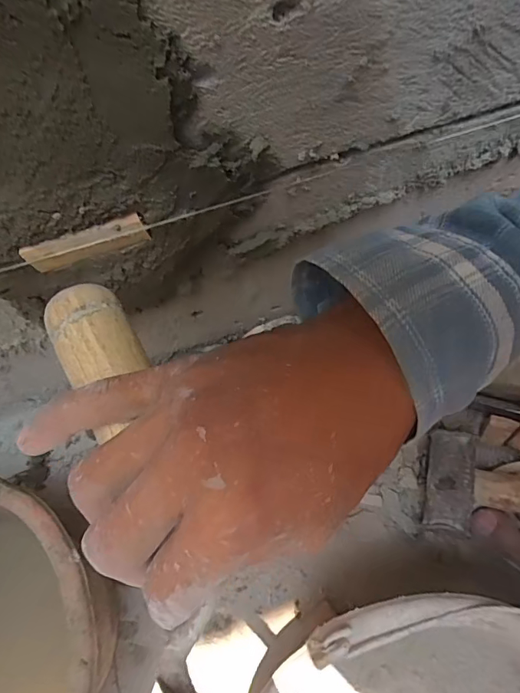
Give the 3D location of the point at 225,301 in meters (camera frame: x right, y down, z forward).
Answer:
(-0.029, -0.037, 0.382)

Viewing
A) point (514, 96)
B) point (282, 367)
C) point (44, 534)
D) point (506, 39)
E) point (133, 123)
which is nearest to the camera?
point (282, 367)

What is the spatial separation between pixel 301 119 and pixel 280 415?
6.16 inches

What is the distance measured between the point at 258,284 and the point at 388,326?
0.227m

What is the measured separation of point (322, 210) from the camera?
302 mm

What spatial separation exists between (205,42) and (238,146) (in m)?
0.057

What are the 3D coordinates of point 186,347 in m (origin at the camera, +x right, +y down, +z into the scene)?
(-0.071, 0.001, 0.444)

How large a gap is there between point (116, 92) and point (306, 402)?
136mm

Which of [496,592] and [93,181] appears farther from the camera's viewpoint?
[496,592]

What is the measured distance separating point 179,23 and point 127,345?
12.2cm

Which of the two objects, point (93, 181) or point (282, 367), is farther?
point (93, 181)

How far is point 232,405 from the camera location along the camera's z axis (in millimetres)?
144

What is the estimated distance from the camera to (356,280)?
0.542 feet

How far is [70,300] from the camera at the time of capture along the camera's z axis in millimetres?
193

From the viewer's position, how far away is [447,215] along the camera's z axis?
19.8cm

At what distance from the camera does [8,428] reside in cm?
46.0

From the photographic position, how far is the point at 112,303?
202 millimetres

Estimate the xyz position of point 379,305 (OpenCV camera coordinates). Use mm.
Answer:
(41, -14, 158)

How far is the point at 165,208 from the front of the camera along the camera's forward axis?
0.232 meters

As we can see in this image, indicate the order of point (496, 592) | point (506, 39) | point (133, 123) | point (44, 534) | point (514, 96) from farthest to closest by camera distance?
point (496, 592)
point (44, 534)
point (514, 96)
point (506, 39)
point (133, 123)

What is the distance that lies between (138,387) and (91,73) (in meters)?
0.115

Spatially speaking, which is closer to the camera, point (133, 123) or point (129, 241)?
point (133, 123)

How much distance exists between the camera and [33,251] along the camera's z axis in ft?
0.754
